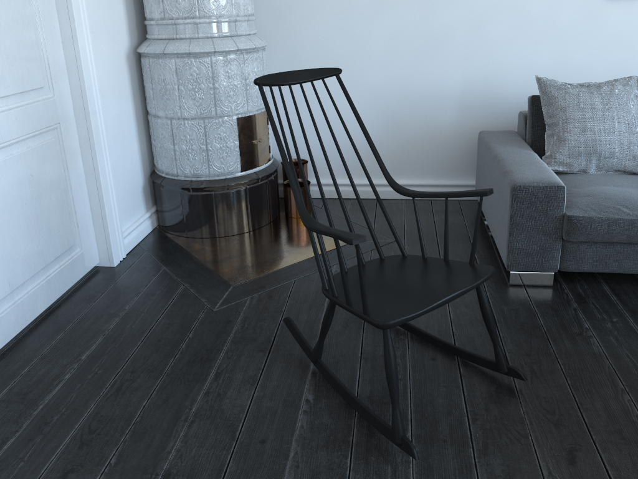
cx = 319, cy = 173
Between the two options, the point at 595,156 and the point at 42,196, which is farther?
the point at 595,156

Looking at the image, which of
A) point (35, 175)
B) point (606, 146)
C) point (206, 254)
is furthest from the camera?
point (206, 254)

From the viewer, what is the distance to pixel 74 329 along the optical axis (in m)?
2.25

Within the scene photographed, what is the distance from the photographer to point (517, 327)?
2.15 m

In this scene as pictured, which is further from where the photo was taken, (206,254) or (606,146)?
(206,254)

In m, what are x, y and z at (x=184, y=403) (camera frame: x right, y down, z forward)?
(-0.44, 0.75, 1.80)

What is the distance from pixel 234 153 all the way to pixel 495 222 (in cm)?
141

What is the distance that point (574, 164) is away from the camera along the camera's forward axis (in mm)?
2681

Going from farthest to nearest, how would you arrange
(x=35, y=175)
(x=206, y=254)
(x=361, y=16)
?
(x=361, y=16) → (x=206, y=254) → (x=35, y=175)

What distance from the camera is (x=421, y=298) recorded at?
163 cm

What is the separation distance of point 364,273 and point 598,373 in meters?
0.86

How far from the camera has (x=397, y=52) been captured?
3.33m

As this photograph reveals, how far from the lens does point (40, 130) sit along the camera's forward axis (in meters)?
2.33

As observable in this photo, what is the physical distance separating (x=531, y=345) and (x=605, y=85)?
145 centimetres

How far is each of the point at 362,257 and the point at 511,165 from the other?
0.98m

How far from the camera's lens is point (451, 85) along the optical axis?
3.35 meters

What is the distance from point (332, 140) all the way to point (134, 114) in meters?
1.22

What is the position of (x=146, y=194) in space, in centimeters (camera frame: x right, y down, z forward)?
(-101, 12, 320)

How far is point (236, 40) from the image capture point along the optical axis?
2.90m

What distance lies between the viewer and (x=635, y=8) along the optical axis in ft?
10.1

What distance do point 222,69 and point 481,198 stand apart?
5.32 ft

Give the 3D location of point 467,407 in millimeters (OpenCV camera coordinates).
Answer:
(471, 739, 1738)

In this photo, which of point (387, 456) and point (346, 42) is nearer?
point (387, 456)
